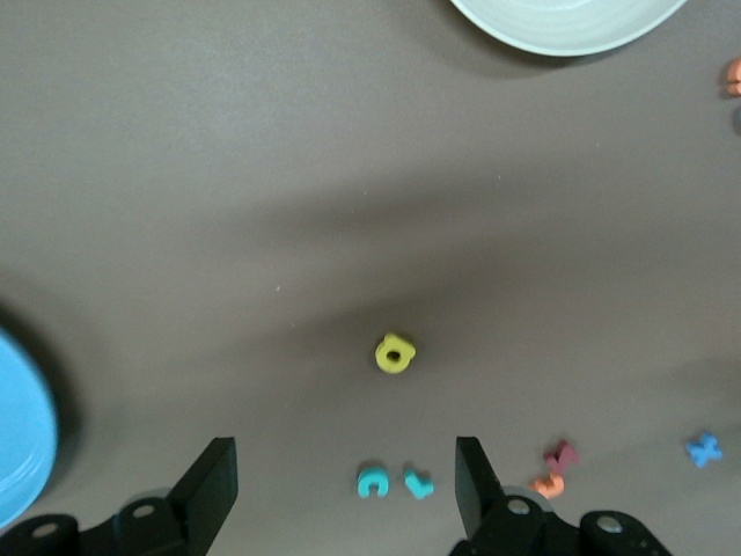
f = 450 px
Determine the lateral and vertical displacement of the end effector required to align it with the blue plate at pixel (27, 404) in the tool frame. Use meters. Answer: left by 0.223 meters, down by 0.031 meters
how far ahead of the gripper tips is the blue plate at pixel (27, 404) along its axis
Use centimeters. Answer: 13.2 centimeters
